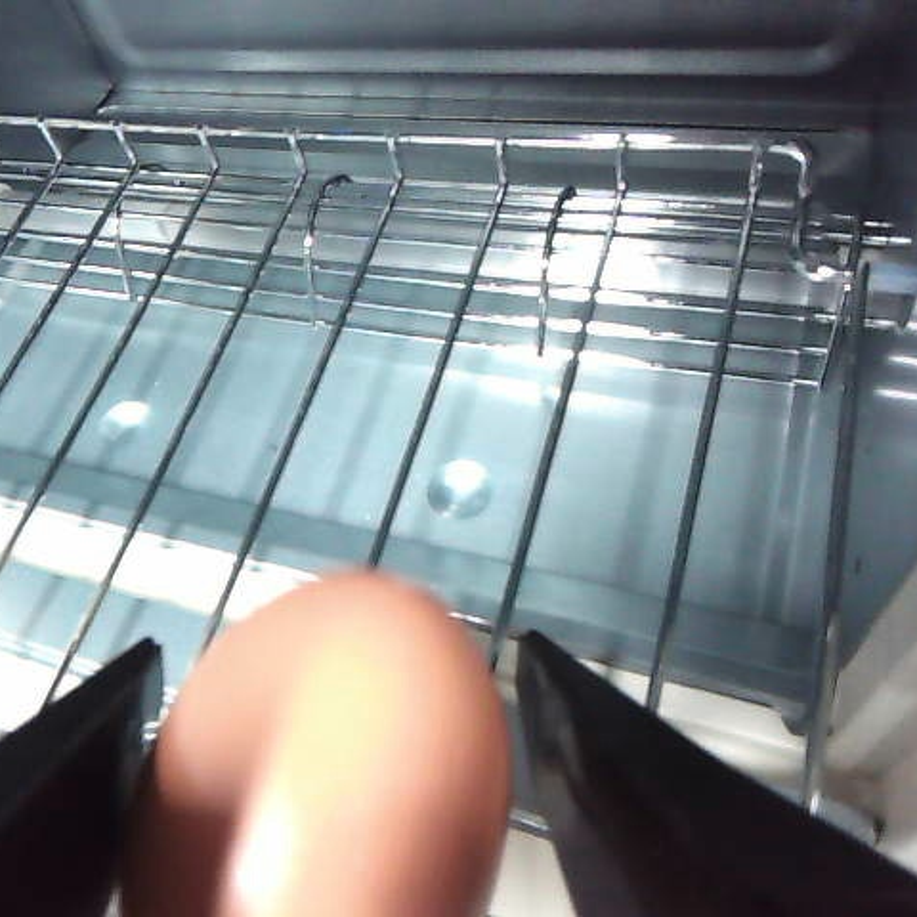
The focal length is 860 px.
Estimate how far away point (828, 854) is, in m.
0.070
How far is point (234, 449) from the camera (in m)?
0.248
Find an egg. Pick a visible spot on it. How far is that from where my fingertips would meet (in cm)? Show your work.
Where the fingertips would meet: at (344, 662), depth ≈ 12.3 cm
Egg: at (329, 774), depth ≈ 9.7 cm
Ahead = object depth − fingertip depth = 9.7 − 12.3 = -2.6 cm
Right of the fingertips ≈ -0.2 cm
Down from the fingertips ≈ 0.6 cm
Distance = √(ahead² + right² + down²) = √((-2.6)² + (-0.2)² + 0.6²) = 2.7 cm
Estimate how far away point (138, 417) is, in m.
0.264
